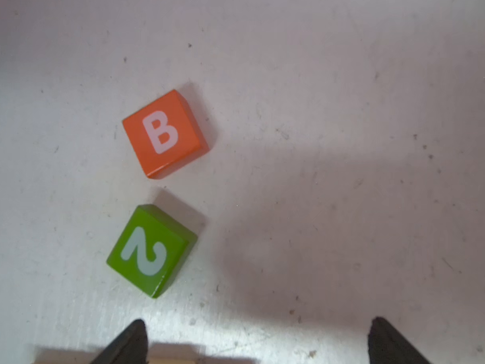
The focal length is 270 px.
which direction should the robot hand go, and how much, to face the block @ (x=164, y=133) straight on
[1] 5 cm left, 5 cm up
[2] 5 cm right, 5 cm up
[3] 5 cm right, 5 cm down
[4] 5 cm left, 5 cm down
1
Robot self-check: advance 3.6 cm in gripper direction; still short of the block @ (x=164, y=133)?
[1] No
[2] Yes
2
